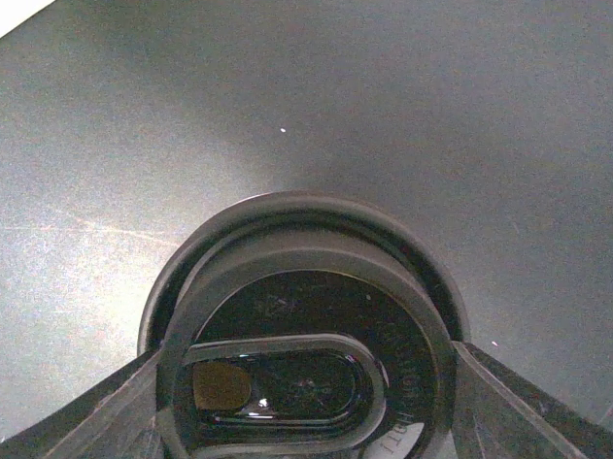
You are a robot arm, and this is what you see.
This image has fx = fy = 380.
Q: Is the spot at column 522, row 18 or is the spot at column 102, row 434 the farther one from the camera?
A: spot at column 522, row 18
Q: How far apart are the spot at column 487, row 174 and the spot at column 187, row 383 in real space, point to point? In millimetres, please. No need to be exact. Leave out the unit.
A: 184
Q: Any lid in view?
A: yes
